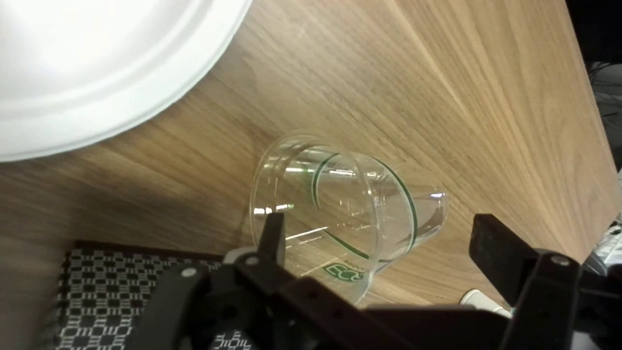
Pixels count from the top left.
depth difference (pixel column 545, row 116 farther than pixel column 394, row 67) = 11.6 cm
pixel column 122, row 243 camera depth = 18.9 cm
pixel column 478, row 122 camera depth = 30.2 cm
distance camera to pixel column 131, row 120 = 15.1 cm
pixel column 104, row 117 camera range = 14.6 cm
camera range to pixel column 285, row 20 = 18.8 cm
